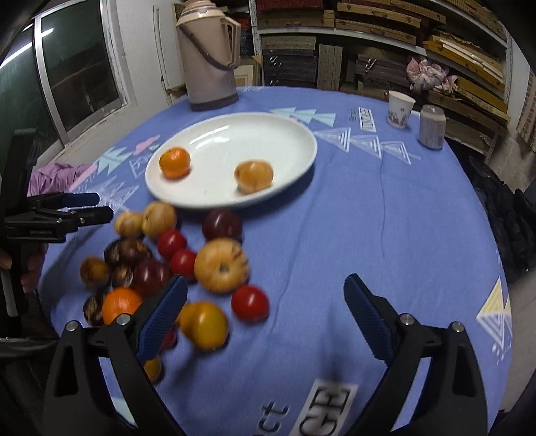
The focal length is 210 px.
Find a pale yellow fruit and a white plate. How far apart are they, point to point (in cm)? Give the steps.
Pale yellow fruit: at (254, 175), depth ≈ 21.9 cm
White plate: at (255, 134), depth ≈ 35.1 cm
Difference across the image ≈ 10.8 cm
Depth difference = 35.1 − 21.9 = 13.2 cm
Straight-line distance = √(difference across the image² + depth difference²) = √(10.8² + 13.2²) = 17.1 cm
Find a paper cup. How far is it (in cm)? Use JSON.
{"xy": [399, 109], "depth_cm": 35.5}
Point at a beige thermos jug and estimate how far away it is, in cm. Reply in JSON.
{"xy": [209, 57], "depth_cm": 39.4}
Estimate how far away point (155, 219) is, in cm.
19.4
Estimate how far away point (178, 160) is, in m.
0.26
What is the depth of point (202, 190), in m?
0.26
